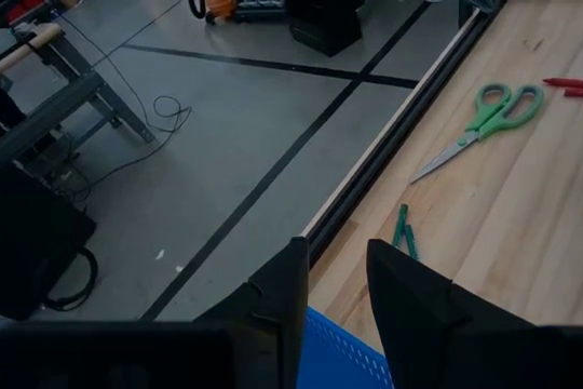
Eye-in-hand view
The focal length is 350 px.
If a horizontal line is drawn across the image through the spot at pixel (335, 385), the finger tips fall above it.
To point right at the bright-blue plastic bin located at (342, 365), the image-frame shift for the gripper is down.
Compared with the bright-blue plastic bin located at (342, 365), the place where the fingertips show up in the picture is higher.
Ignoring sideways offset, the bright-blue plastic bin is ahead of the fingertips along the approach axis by 14.0 centimeters.
